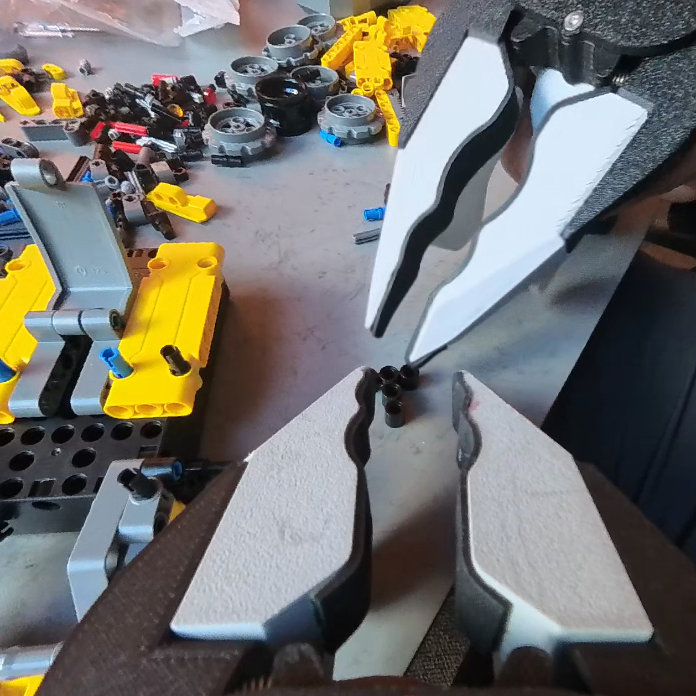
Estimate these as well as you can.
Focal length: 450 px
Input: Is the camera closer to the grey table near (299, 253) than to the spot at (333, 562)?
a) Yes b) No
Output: b)
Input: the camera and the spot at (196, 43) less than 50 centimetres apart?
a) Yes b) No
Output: a)
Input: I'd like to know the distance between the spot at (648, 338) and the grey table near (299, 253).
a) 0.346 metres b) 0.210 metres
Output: b)
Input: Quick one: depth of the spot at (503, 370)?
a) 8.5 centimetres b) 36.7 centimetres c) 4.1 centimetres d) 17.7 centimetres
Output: d)
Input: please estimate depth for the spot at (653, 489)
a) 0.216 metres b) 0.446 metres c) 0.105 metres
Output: a)
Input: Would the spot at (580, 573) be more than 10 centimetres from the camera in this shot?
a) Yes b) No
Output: b)
